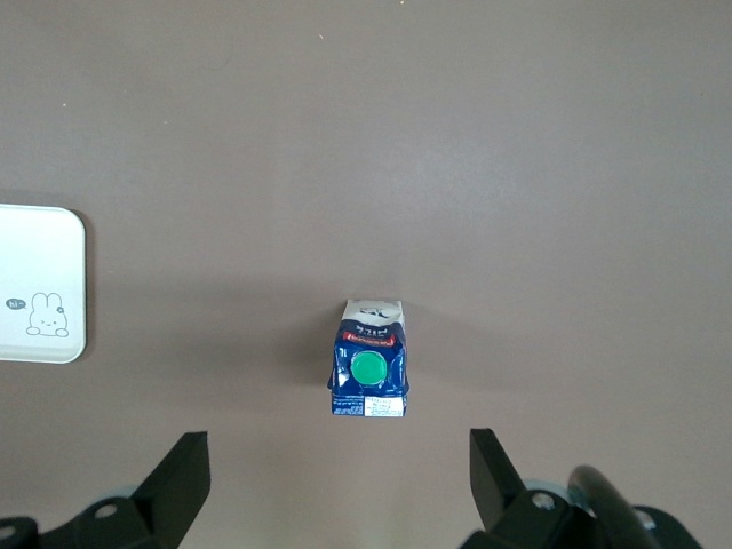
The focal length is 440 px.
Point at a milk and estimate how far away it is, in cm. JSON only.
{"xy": [368, 373], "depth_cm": 42.1}
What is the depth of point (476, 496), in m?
0.148
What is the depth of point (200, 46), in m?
0.585
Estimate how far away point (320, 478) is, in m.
0.651
